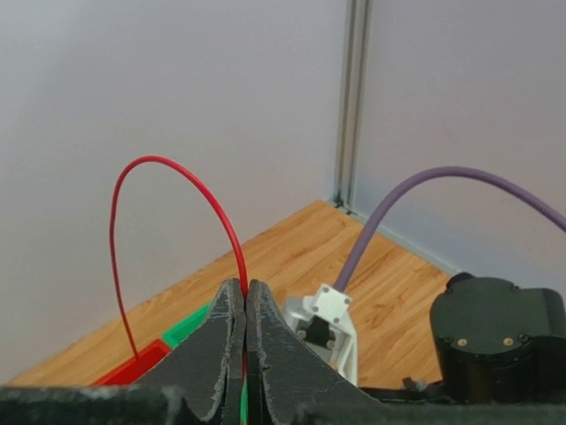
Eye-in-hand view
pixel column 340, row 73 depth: 927 mm.
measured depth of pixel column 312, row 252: 935 mm.
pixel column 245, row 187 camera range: 888 mm.
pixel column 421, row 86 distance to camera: 855 mm.
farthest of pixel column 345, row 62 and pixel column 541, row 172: Pixel column 345, row 62.
